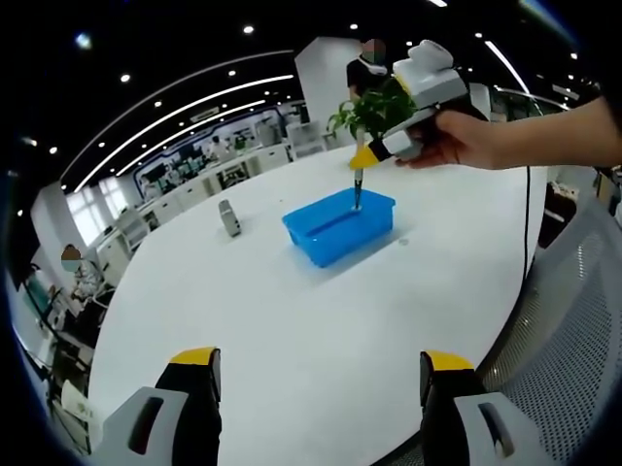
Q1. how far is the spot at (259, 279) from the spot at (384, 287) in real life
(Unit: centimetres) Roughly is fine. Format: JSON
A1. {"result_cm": 19}

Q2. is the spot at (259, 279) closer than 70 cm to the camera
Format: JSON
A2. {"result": true}

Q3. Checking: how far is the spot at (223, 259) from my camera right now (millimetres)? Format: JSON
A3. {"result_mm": 395}

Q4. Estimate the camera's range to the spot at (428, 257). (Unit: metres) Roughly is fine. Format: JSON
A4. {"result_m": 0.27}

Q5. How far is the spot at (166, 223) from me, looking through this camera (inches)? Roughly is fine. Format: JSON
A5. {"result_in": 33}

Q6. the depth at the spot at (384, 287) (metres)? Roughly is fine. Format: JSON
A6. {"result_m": 0.25}

